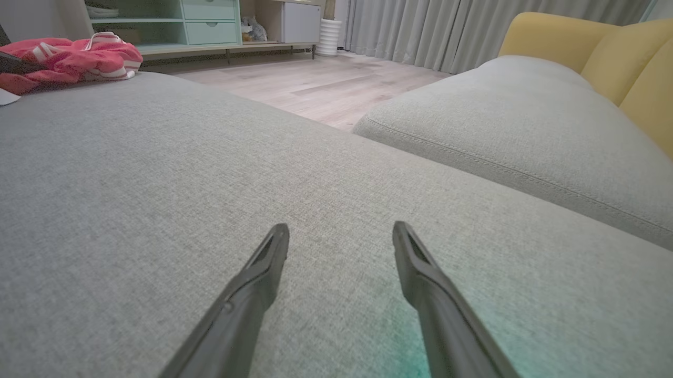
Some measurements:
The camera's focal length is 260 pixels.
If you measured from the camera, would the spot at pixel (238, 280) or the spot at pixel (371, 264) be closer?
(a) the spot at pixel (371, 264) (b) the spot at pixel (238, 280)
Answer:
(b) the spot at pixel (238, 280)
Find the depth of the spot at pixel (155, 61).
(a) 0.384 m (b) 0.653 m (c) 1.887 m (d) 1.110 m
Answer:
(c) 1.887 m
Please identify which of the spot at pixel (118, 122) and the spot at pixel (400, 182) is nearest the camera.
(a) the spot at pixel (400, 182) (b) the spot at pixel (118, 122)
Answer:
(a) the spot at pixel (400, 182)
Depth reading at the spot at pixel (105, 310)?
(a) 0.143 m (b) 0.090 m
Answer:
(b) 0.090 m
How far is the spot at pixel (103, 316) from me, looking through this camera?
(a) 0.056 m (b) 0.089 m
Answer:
(b) 0.089 m
